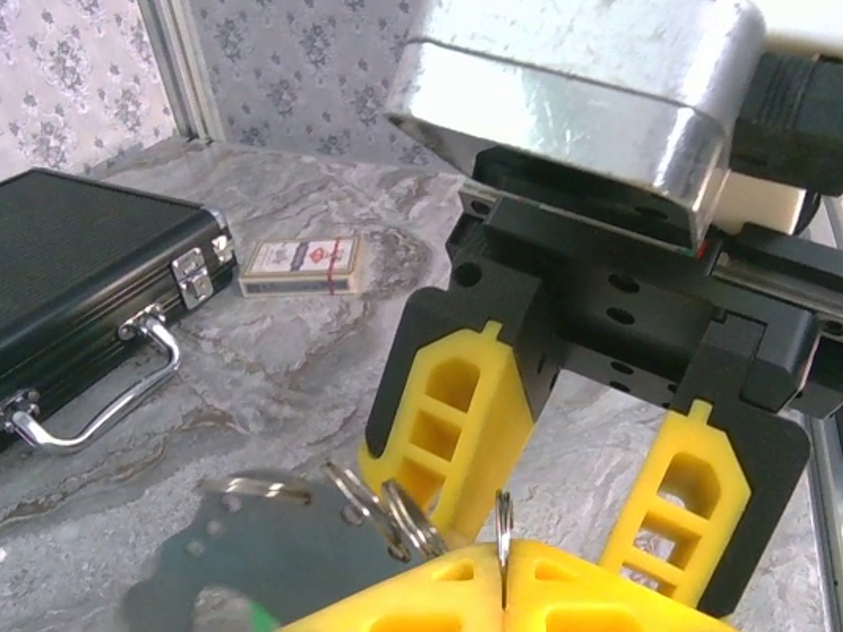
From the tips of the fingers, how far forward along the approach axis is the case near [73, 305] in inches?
10.8 inches
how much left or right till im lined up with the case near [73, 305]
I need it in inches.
10.1 inches to the left
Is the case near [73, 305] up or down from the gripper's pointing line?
down
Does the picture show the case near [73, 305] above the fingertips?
yes
